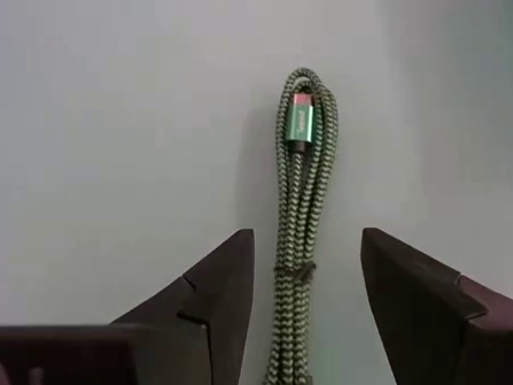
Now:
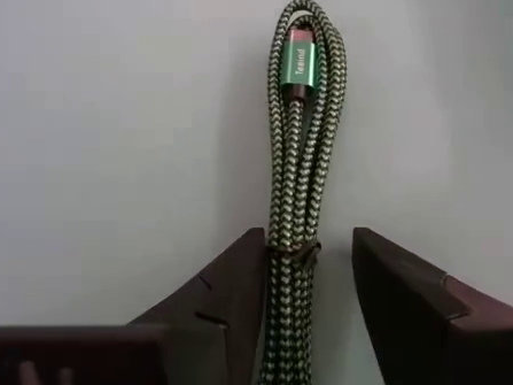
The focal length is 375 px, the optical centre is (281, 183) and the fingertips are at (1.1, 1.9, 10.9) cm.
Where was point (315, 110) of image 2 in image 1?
[312, 160]
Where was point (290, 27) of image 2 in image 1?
[294, 90]
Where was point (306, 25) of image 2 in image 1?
[306, 89]
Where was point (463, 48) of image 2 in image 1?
[439, 108]
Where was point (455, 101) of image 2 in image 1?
[432, 150]
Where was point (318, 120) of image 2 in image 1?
[314, 168]
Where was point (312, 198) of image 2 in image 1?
[309, 230]
